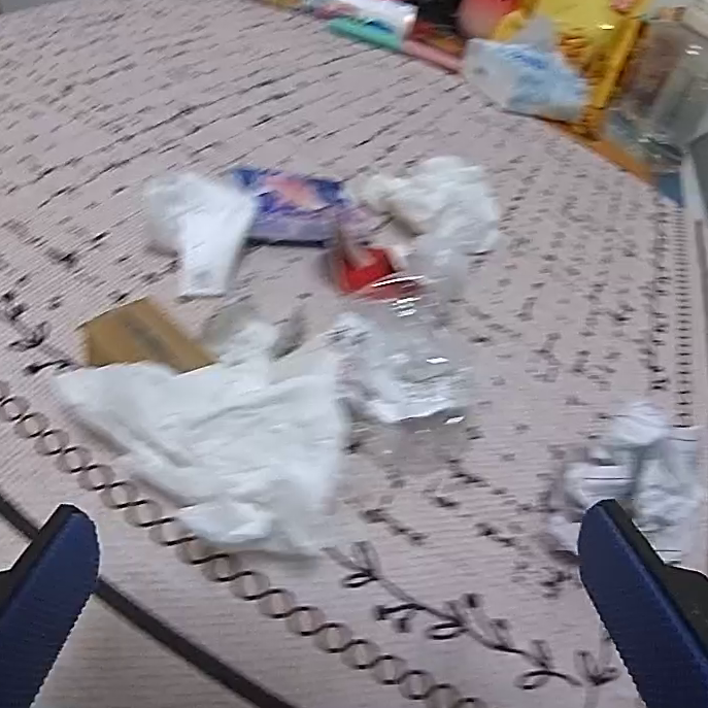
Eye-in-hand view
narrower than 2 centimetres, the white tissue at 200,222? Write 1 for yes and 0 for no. 0
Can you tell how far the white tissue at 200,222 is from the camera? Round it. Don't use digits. twenty-nine centimetres
